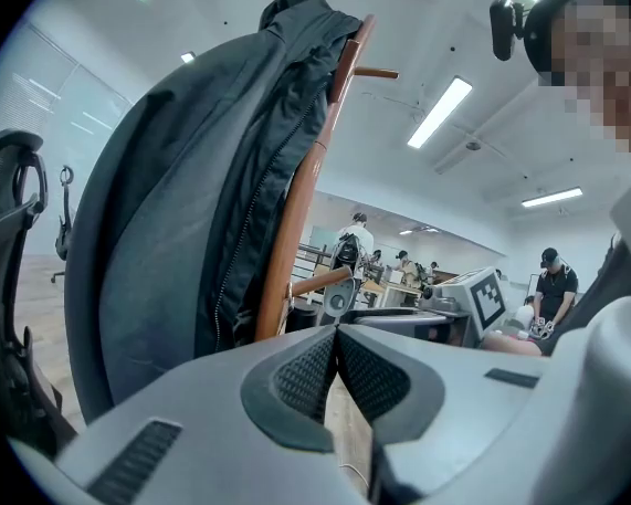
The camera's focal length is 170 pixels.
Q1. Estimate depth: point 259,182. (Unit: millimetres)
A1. 167 mm.

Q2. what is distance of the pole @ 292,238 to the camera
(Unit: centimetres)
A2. 20.4 cm.

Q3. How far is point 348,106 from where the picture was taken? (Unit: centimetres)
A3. 230.4 cm.

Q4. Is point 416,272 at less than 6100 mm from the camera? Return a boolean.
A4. True

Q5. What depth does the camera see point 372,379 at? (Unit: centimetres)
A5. 6.6 cm.

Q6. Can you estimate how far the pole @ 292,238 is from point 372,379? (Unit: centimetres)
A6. 16.7 cm.

